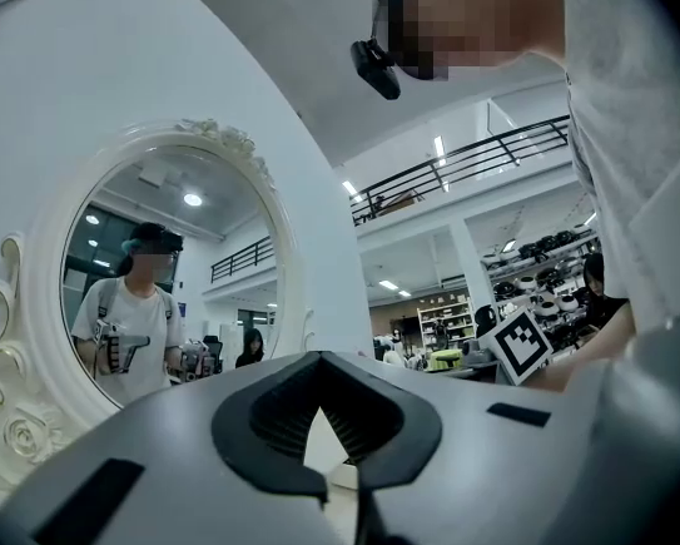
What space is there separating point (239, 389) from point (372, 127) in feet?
16.262

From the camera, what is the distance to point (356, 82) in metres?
2.811

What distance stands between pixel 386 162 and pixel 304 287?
15.936 feet

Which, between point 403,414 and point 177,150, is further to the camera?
point 177,150

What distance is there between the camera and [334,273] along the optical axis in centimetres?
74.2

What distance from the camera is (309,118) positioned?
343.2 cm

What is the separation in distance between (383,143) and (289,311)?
15.661ft

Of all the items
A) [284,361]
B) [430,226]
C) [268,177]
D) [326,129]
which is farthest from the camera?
[326,129]

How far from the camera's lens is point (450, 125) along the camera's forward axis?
11.288 feet

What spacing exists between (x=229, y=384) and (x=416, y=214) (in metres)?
3.226

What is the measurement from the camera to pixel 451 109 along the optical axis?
3.090m

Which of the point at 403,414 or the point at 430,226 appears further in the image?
the point at 430,226

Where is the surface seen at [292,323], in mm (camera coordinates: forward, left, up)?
(455, 116, -130)

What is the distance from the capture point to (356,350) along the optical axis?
743 mm

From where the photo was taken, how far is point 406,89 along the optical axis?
9.415 ft

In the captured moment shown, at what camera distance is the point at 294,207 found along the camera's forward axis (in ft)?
1.946

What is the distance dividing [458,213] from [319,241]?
272.3 cm

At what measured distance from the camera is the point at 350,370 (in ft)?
0.290

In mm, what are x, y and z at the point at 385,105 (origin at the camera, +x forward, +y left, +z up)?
(3213, -1087, 3567)

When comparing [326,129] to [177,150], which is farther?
[326,129]

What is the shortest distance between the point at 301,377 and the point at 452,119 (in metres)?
5.482

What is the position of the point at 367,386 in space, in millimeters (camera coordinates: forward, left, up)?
(73, -12, -47)

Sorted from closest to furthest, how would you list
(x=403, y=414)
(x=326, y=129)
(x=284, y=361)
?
1. (x=403, y=414)
2. (x=284, y=361)
3. (x=326, y=129)
